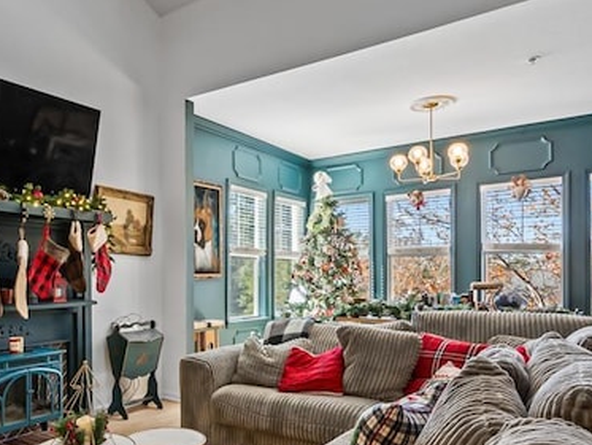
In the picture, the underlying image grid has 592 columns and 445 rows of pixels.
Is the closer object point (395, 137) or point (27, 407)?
point (27, 407)

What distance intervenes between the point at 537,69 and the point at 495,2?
3.88 ft

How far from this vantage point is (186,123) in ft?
15.6

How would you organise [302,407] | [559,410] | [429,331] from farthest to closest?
[429,331]
[302,407]
[559,410]

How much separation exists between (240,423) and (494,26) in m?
2.99

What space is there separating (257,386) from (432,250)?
12.3 feet

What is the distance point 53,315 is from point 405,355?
2599mm

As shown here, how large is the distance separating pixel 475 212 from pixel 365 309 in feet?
7.57

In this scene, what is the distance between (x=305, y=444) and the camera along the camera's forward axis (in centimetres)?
275

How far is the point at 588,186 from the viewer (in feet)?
17.7

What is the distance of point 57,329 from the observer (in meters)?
3.80

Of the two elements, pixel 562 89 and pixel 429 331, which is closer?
pixel 429 331

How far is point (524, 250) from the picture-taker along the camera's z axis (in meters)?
5.69

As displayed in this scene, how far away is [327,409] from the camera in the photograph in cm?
270

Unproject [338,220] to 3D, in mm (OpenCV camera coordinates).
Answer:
(535, -12, 6538)

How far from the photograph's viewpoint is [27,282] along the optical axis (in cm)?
354

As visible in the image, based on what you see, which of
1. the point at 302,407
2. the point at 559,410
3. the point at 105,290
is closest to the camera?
the point at 559,410

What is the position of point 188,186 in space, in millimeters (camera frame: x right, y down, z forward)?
(-980, -311, 4691)

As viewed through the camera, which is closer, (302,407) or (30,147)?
(302,407)

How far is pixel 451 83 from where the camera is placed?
454 centimetres

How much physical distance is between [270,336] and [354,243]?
3.23 meters

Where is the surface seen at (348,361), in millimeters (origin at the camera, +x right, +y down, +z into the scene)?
(309, 827, 3004)

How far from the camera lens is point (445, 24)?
3473mm
